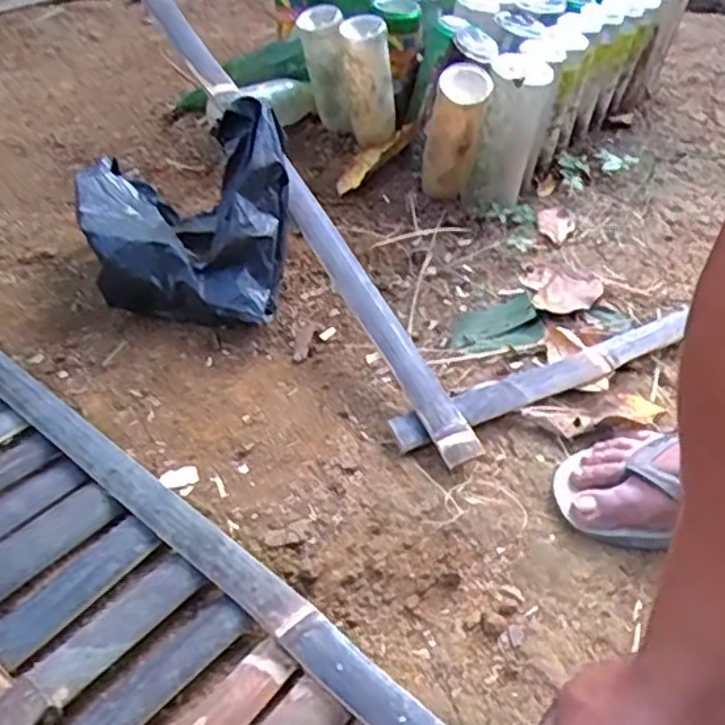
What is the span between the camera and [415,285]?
846 mm

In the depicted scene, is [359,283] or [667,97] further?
[667,97]

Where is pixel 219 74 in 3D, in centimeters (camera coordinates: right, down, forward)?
(-17.4, -35.3, 90.4)

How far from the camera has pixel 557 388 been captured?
2.335ft

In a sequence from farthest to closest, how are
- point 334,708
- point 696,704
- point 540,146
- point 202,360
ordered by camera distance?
point 540,146, point 202,360, point 334,708, point 696,704

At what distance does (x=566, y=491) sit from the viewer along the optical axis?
2.025ft

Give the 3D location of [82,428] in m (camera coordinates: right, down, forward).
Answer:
(-0.239, 0.057, 0.631)

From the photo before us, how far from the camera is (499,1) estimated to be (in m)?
1.03

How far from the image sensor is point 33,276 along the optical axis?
2.697ft

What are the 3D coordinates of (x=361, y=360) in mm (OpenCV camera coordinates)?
(-1, -2, 742)

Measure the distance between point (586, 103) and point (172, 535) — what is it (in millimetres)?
859

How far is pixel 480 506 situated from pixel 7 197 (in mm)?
722

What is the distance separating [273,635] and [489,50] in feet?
2.28

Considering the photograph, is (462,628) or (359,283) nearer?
(462,628)

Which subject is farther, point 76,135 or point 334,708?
point 76,135

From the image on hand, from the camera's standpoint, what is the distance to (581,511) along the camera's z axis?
594 mm

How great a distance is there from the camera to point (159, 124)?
1.09 metres

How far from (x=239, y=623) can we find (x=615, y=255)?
0.66m

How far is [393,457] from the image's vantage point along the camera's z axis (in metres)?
0.65

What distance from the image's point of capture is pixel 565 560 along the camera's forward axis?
1.900 feet

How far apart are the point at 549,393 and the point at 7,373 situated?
19.92 inches

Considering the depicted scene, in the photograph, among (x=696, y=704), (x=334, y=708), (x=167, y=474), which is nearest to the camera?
(x=696, y=704)

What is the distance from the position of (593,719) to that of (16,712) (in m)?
0.33
